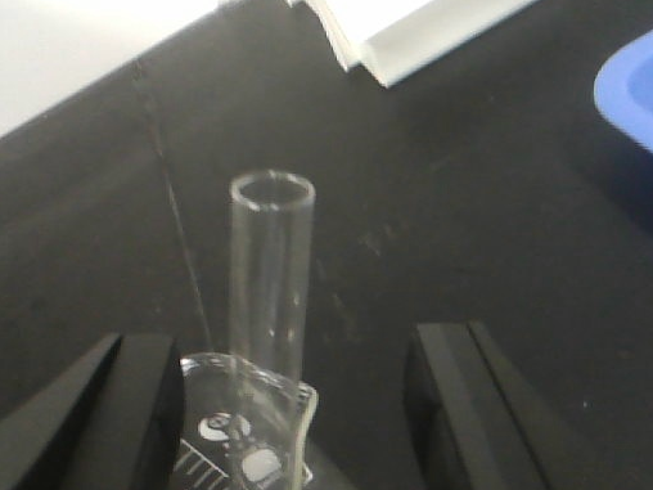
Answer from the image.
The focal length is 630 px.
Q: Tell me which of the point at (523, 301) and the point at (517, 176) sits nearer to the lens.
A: The point at (523, 301)
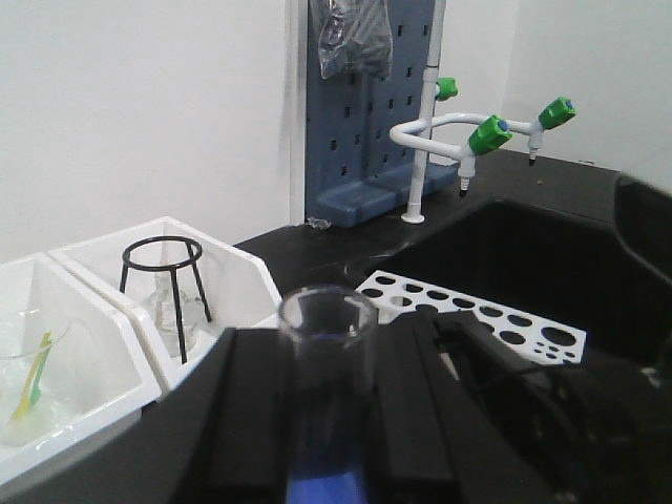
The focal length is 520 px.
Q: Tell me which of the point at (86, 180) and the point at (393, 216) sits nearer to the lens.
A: The point at (86, 180)
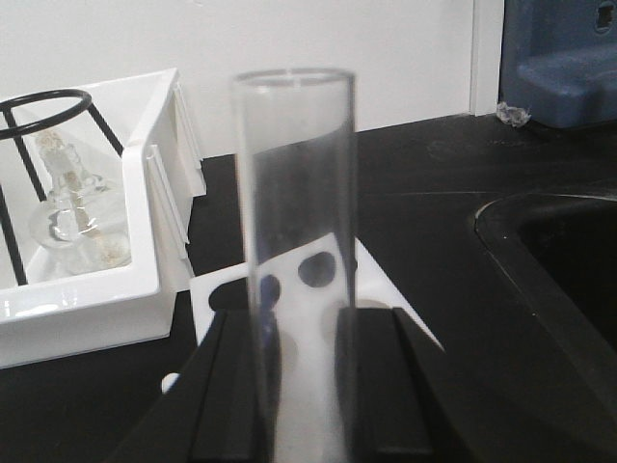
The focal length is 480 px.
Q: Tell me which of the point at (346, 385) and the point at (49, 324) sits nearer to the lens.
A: The point at (346, 385)
